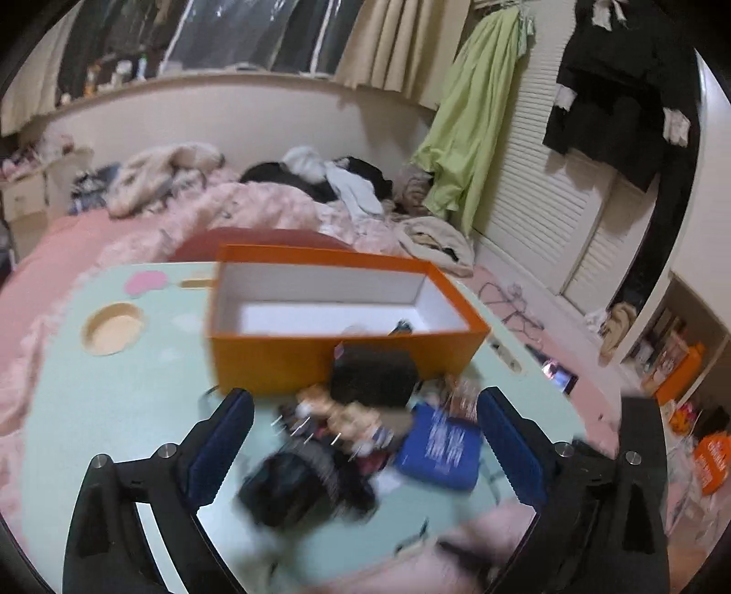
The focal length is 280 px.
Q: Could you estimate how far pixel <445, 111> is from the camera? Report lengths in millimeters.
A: 874mm or so.
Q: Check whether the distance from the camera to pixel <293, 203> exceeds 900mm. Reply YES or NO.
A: NO.
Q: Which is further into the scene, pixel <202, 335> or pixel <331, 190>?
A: The more distant is pixel <331, 190>.
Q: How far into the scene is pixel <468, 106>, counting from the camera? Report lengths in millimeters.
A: Approximately 804mm.
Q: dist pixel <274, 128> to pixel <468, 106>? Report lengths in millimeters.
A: I get 838mm.
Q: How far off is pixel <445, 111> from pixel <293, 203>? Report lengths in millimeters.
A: They're about 762mm apart.
